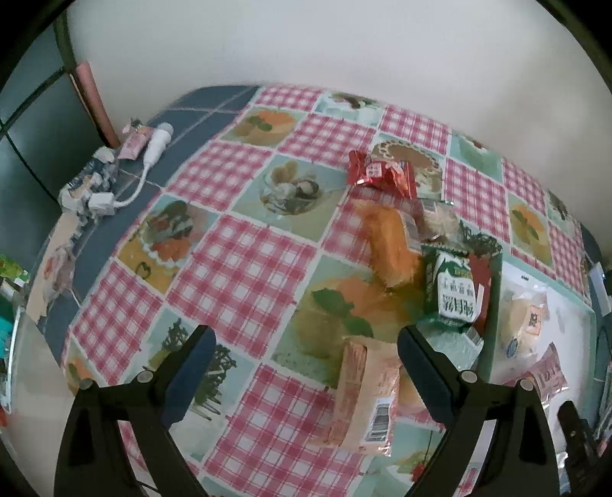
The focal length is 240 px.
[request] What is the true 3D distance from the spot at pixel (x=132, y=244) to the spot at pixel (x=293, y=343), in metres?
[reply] Around 0.240 m
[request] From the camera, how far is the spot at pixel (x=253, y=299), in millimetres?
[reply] Around 214 mm
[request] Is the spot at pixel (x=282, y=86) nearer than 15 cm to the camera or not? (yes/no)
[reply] No
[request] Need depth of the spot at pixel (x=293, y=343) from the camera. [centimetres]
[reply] Around 19.5 cm
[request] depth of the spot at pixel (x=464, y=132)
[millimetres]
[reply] Around 325 mm
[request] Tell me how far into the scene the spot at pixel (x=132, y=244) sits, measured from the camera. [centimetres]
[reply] Around 24.7 cm
